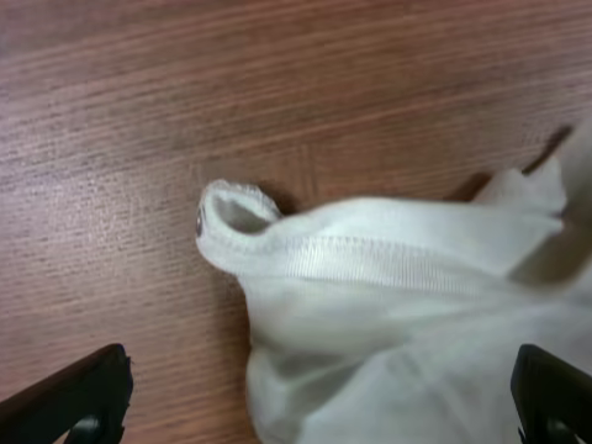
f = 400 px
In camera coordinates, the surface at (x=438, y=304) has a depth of fourteen centimetres.
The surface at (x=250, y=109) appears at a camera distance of fourteen centimetres.
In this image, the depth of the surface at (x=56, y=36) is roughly fourteen centimetres.
